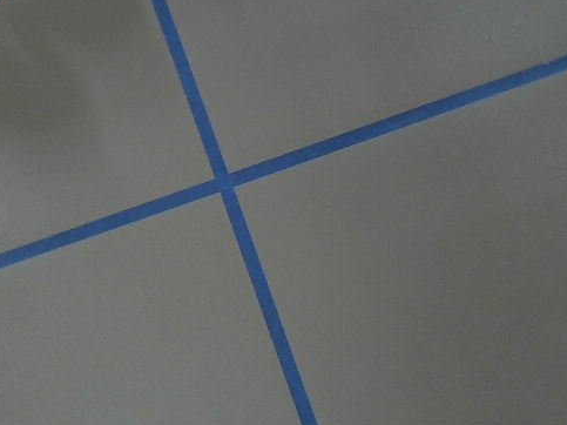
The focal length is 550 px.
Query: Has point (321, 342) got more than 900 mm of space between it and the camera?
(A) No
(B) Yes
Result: (A)
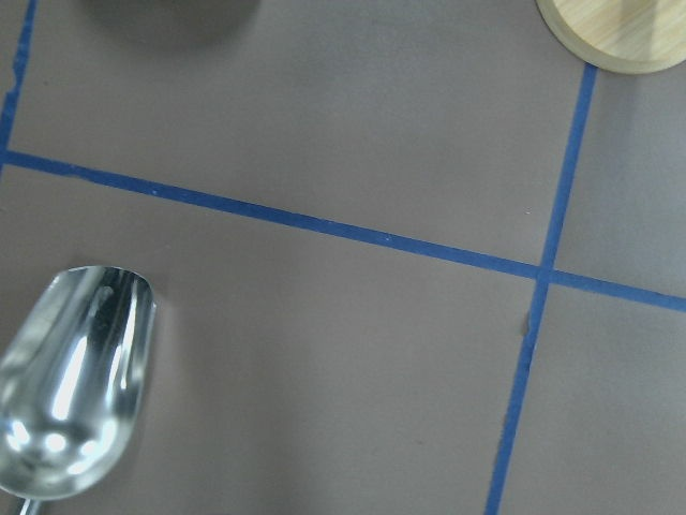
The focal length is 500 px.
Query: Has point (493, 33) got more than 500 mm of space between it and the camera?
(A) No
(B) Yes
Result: (A)
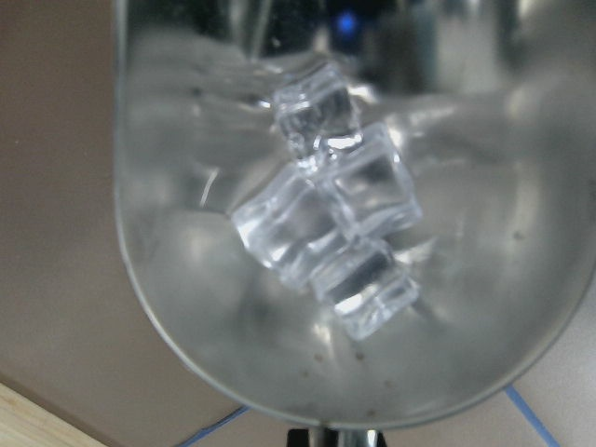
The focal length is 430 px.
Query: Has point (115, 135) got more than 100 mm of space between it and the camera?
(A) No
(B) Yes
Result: (B)
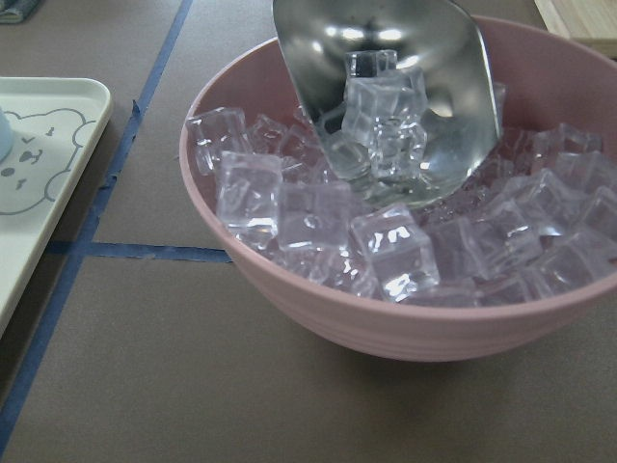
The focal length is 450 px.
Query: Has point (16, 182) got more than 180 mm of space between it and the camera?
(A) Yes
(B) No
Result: (A)
